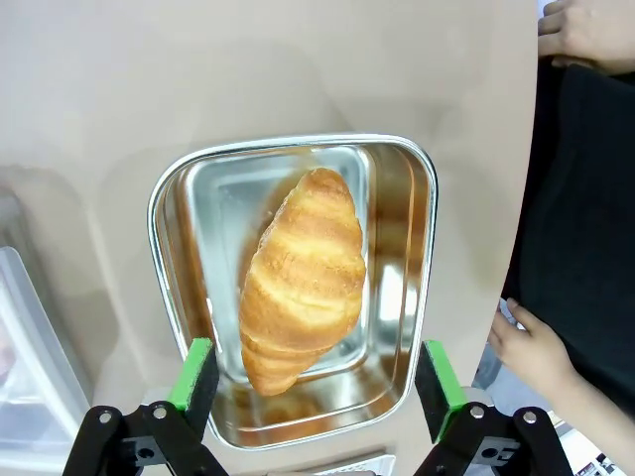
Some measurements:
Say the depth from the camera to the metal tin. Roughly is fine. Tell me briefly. It's about 201 mm away.
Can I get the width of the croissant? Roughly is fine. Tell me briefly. Approximately 61 mm.
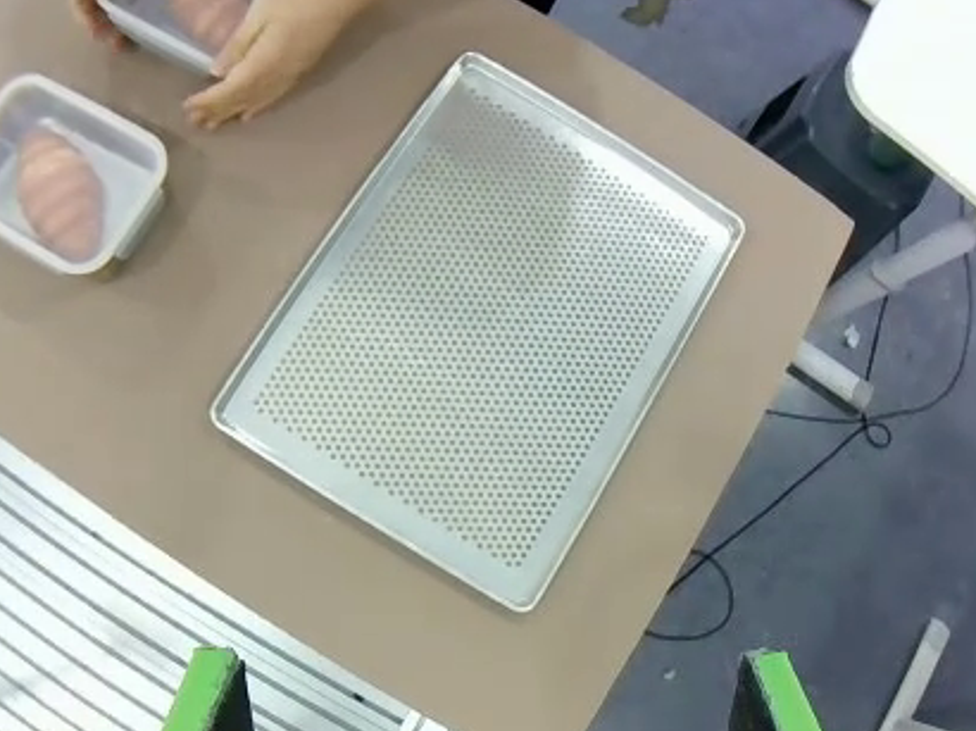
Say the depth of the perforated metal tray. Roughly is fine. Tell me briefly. It's about 722 mm away.
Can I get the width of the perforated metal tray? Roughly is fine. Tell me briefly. Approximately 309 mm.
